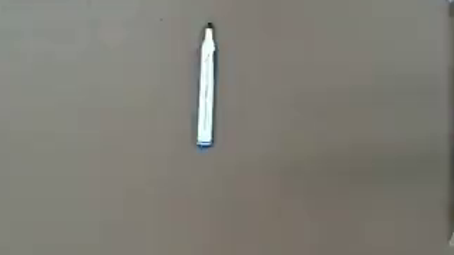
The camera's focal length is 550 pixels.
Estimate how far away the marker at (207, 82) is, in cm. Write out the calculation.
Actual span ≈ 13.6 cm
Opposite edges: (205, 148), (210, 23)
Span in the image = √((210 − 205)² + (148 − 23)²) = 125 px
Depth = focal length × actual span ÷ span in the image = 550 × 13.6 ÷ 125 = 59.8 cm
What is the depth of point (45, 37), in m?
0.610
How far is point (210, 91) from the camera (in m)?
0.604
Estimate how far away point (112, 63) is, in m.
0.610
